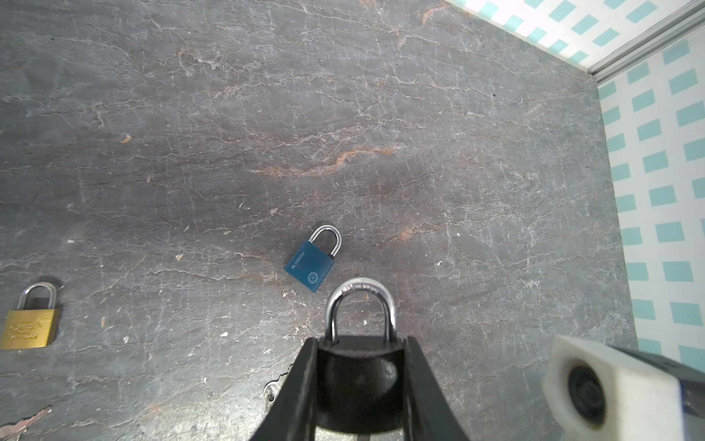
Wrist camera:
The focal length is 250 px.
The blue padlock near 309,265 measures four centimetres across.
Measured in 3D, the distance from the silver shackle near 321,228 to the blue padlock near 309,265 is four centimetres.
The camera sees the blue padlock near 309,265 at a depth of twenty-four centimetres.
